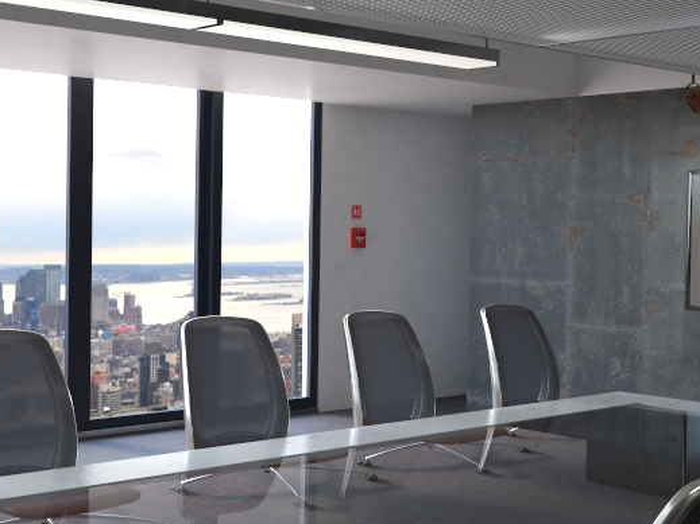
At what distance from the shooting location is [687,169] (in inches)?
336

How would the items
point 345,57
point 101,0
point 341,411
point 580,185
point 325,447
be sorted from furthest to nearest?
point 341,411
point 580,185
point 345,57
point 101,0
point 325,447

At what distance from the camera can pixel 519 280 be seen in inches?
375

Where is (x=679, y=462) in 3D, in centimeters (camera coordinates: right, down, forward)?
(113, 69, 428)

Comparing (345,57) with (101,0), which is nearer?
(101,0)

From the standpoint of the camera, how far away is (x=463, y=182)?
439 inches

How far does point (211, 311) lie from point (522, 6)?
5355 mm

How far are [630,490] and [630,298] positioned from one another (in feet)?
17.1

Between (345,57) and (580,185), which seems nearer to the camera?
(345,57)

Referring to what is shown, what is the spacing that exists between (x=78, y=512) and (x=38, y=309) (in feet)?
16.7

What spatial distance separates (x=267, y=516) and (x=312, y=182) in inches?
263

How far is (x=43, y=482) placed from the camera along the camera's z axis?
3.58 metres

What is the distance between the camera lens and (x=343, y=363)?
10.1 meters

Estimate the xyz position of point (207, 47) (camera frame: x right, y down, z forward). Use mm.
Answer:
(-804, -1208, 6676)

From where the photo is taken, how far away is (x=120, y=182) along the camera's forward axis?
857cm

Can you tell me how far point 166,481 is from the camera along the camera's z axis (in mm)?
3681

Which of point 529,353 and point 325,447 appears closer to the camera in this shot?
point 325,447

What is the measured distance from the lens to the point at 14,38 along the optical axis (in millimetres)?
6322

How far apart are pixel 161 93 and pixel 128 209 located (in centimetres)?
91

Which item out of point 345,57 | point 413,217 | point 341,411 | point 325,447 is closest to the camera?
point 325,447

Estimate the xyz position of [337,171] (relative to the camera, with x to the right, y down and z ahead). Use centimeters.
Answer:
(-10, -75, 1000)

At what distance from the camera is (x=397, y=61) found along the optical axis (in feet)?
25.4

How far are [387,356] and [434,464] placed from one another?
4.17ft
